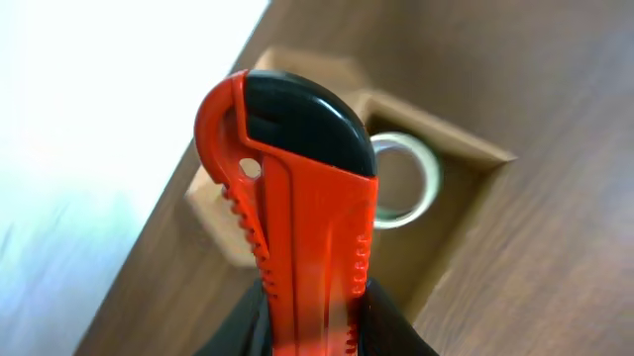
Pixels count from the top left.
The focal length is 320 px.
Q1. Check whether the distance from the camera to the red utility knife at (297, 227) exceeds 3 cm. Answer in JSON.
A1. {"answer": true}

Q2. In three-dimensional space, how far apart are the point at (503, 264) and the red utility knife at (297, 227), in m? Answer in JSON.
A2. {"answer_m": 0.350}

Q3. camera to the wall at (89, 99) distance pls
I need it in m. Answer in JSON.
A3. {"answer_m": 0.315}

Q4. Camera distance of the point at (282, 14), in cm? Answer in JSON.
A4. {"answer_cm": 43.7}

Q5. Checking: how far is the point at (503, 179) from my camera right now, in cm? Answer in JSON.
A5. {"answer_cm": 35.0}

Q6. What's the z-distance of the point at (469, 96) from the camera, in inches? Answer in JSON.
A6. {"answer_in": 14.4}

